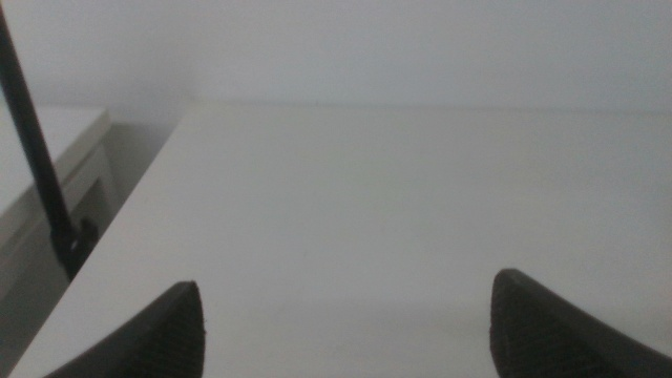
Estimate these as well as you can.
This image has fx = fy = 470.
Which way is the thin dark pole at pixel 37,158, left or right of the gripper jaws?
Left, judging by the image.
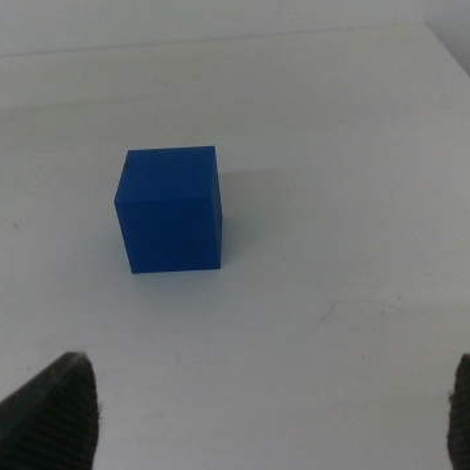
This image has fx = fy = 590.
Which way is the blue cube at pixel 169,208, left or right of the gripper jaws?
Left, judging by the image.
